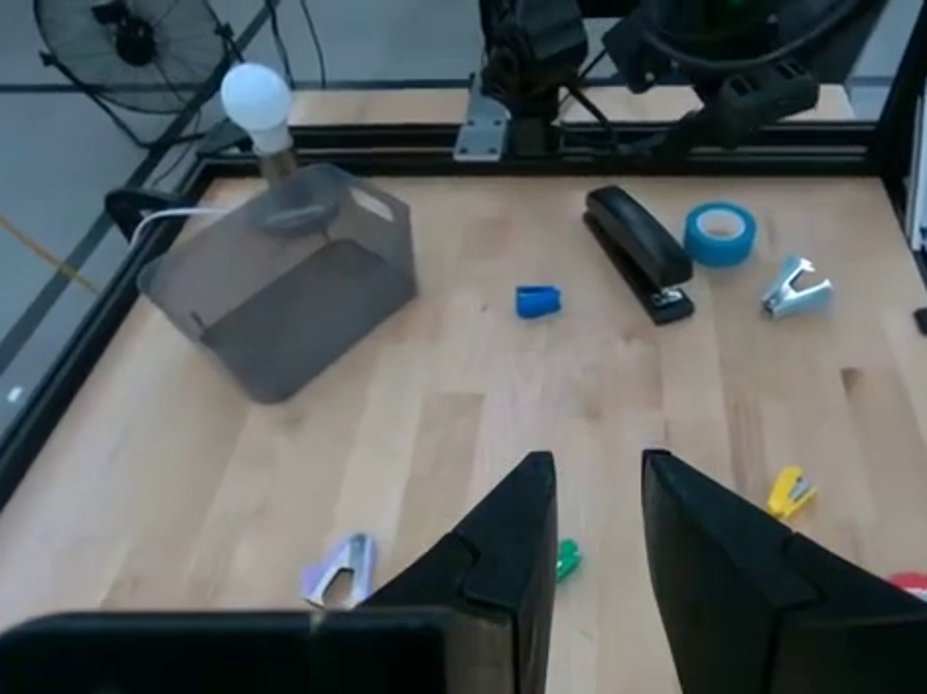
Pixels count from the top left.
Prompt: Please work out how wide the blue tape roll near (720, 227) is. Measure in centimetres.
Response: 6.3

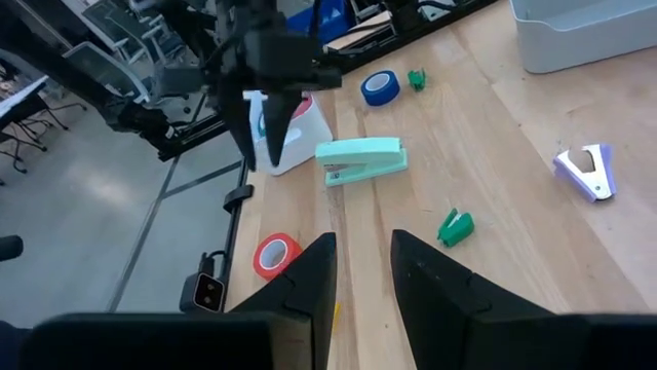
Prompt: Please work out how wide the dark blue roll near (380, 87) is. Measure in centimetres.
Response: 5.7

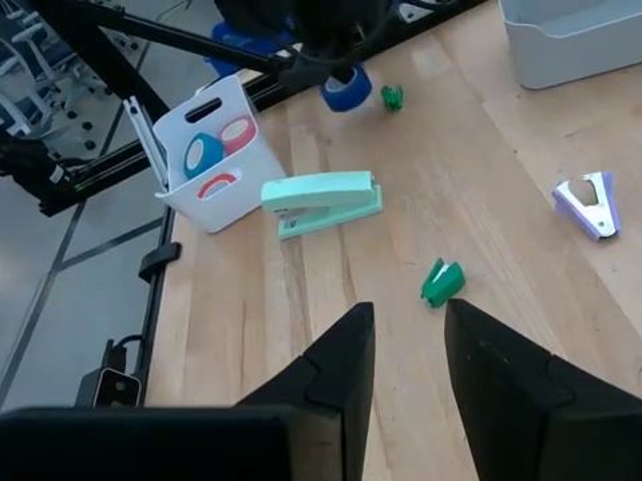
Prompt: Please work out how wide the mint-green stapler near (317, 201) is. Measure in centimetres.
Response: 5.6

